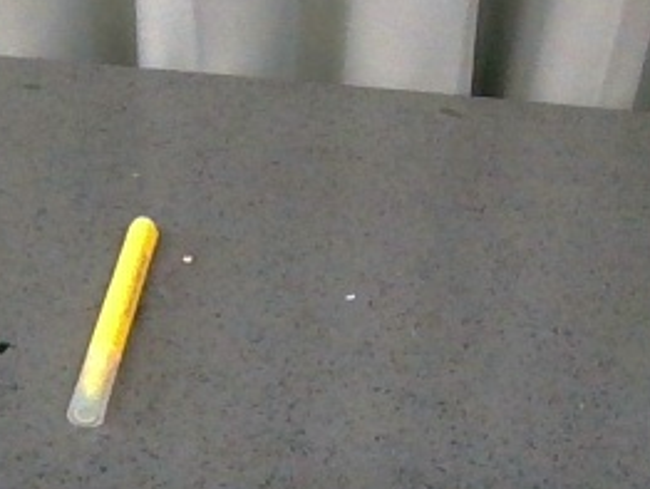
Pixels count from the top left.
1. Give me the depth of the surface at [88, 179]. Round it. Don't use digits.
fifty-seven centimetres
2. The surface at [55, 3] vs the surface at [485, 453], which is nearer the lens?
the surface at [485, 453]
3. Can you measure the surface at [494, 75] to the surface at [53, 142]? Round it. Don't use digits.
thirty-one centimetres
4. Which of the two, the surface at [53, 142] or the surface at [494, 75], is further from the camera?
the surface at [494, 75]
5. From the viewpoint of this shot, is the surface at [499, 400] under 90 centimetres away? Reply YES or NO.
YES
